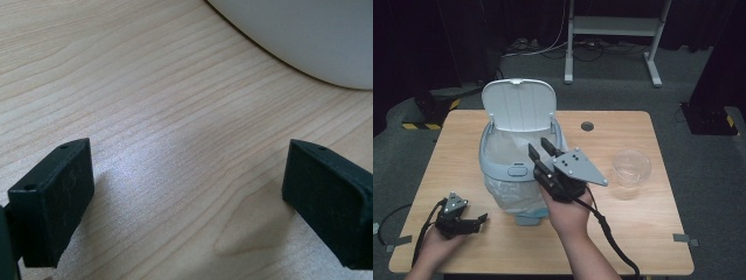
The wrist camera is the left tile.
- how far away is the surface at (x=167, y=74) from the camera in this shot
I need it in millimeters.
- 130 mm
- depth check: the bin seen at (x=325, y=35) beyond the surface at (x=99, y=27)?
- No
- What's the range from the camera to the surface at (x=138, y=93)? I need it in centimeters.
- 12.2 cm
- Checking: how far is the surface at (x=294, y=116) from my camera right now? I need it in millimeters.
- 123 mm
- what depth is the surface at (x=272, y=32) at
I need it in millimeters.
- 130 mm
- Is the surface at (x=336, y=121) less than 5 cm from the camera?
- No
